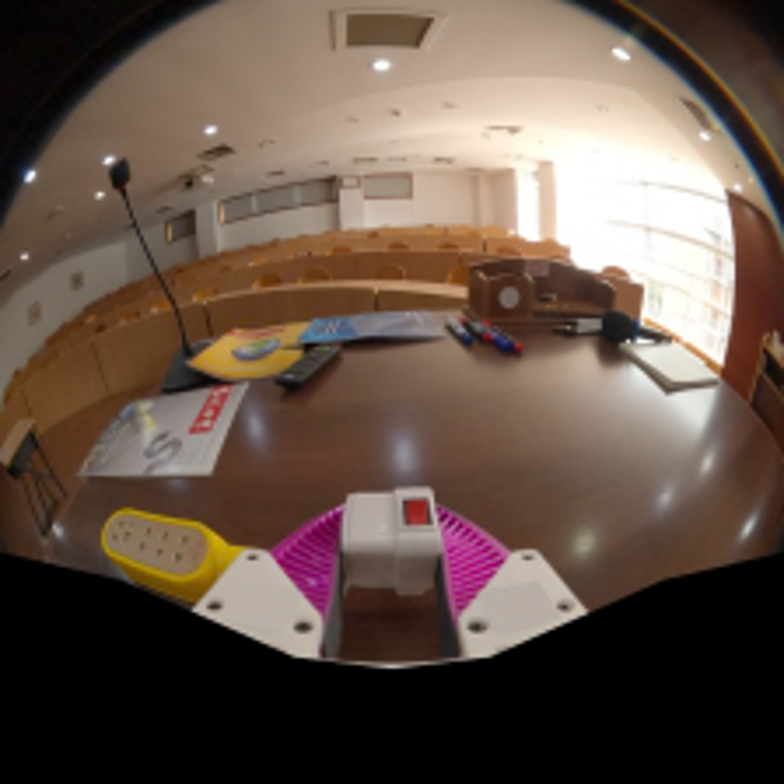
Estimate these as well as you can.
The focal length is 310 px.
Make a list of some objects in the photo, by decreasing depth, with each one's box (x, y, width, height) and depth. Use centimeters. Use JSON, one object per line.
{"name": "blue magazine", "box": [301, 312, 143, 31], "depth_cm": 62.3}
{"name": "wooden desk organizer", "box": [469, 259, 147, 63], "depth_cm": 61.6}
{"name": "marker pen", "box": [448, 315, 24, 31], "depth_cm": 57.4}
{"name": "black handheld microphone", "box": [602, 312, 70, 31], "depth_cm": 53.1}
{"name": "yellow envelope", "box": [189, 322, 119, 60], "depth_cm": 48.7}
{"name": "black remote control", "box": [273, 343, 67, 45], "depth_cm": 47.4}
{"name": "black gooseneck microphone", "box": [108, 158, 106, 234], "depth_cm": 44.4}
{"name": "white magazine", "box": [80, 385, 168, 91], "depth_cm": 33.5}

